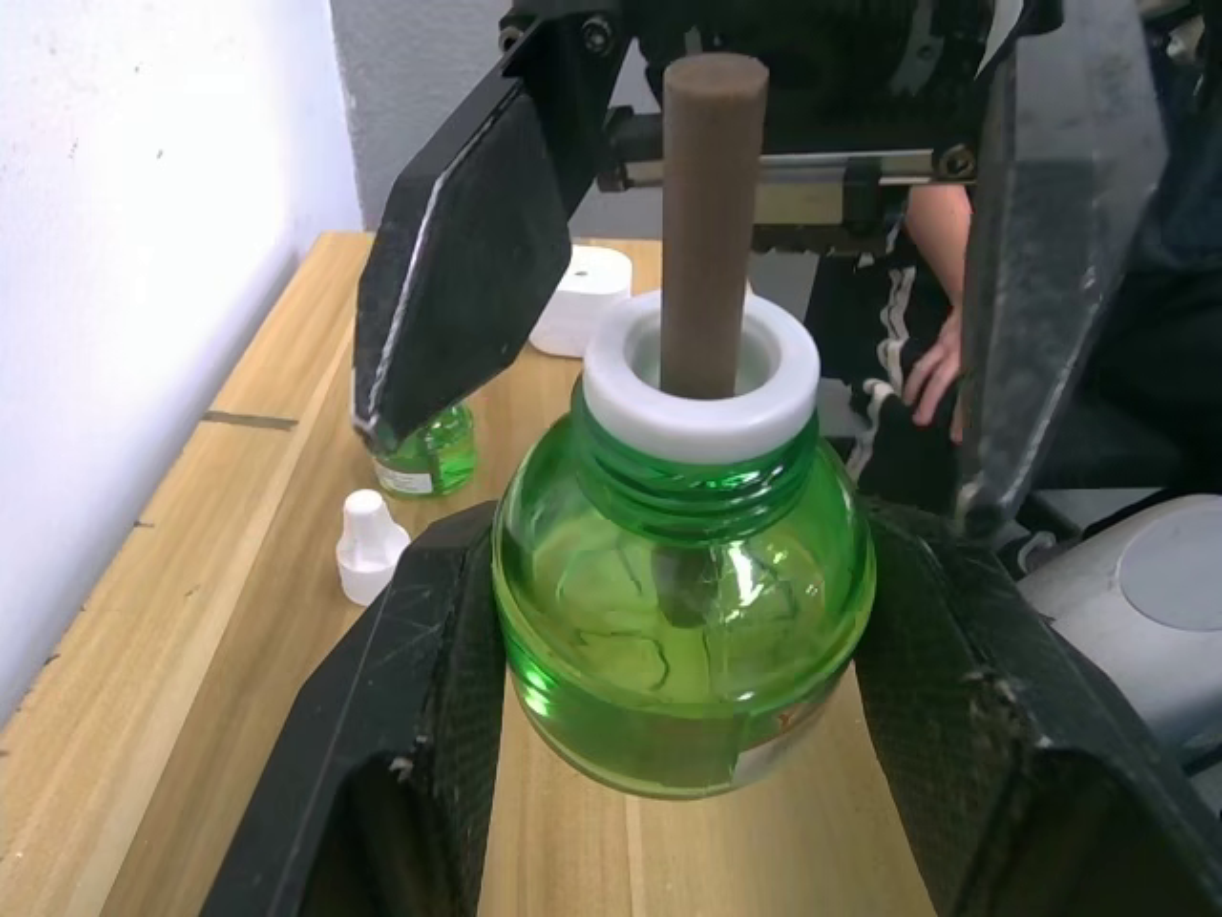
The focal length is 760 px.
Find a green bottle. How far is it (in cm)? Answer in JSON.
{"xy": [684, 553], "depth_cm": 7.0}
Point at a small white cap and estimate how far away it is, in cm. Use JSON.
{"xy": [371, 545], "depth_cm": 26.2}
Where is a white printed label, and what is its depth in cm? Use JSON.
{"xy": [405, 482], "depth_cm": 31.2}
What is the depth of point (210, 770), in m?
0.224
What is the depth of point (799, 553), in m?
0.073
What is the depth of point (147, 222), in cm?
33.0
